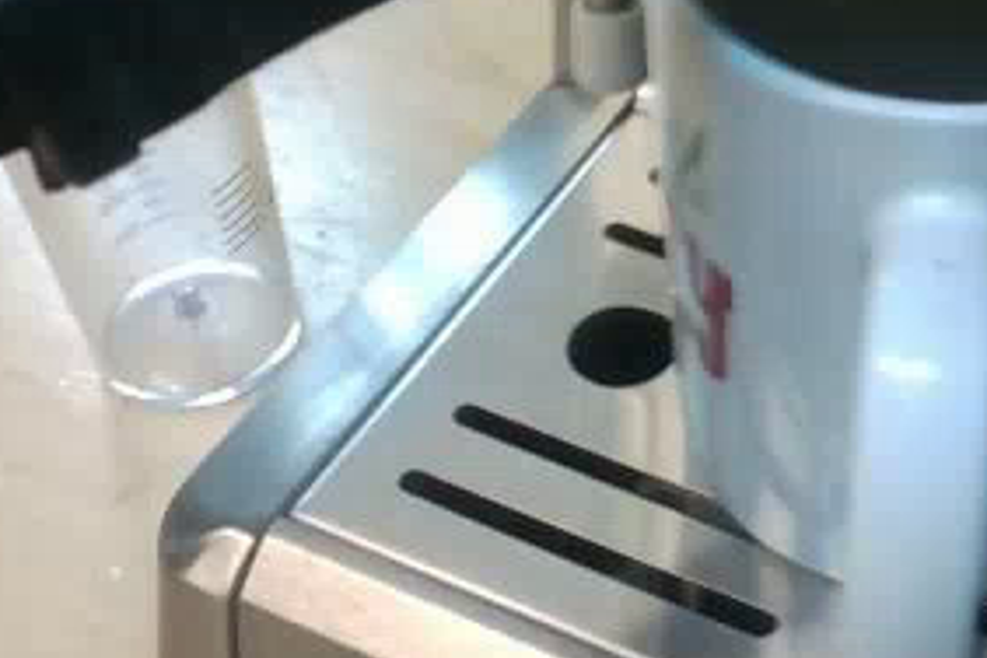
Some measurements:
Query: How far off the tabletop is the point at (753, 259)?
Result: It's 11.9 cm up.
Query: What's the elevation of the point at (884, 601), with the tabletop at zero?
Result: Its height is 11.1 cm.
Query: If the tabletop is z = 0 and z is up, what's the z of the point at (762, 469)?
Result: Its height is 7.6 cm.
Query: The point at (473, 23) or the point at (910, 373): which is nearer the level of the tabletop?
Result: It's the point at (473, 23).
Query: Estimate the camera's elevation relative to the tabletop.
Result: It's 31.2 cm up.
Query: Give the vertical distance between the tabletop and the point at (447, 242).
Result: Its height is 5.5 cm.
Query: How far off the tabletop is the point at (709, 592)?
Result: Its height is 5.6 cm.
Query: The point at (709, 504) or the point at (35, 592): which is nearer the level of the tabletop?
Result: It's the point at (35, 592).
